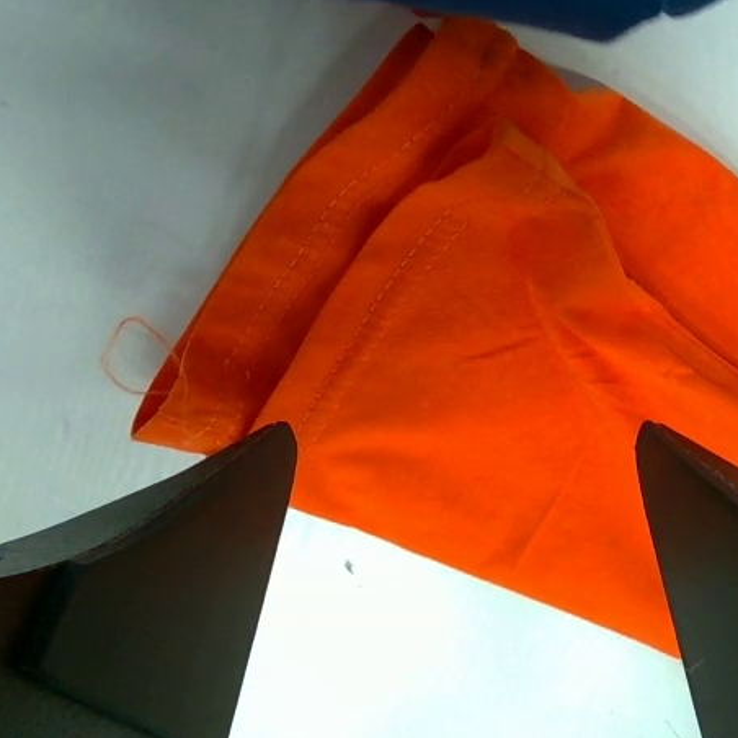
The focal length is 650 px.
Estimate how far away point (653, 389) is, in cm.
20.1
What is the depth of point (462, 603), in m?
0.243
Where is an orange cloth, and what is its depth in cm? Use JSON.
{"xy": [502, 271], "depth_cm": 18.6}
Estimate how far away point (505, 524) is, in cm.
22.2
